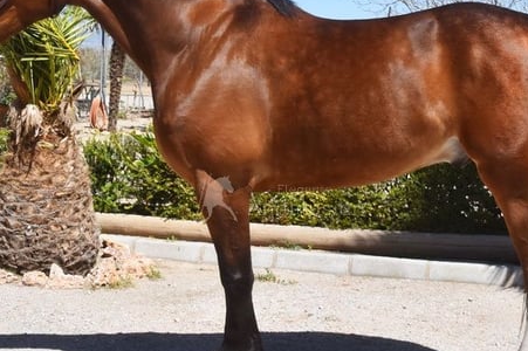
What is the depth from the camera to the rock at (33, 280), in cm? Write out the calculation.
Edges: (22, 277), (48, 280)
Real size parallel to the image plane ~ 22.6 cm
Apparent size = sqrt((48 - 22)**2 + (280 - 277)**2) = 26 px
Focal length ~ 770 px
Distance from the camera = focal length * real size / apparent size = 770 * 22.6 / 26 = 669.3 cm
